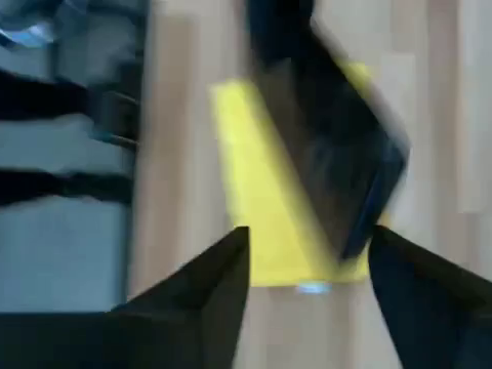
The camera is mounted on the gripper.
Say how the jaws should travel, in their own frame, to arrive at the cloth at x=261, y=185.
left: 29 mm; down: 60 mm; forward: 215 mm
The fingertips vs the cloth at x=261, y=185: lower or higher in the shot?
lower
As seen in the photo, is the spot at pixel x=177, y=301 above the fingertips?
no
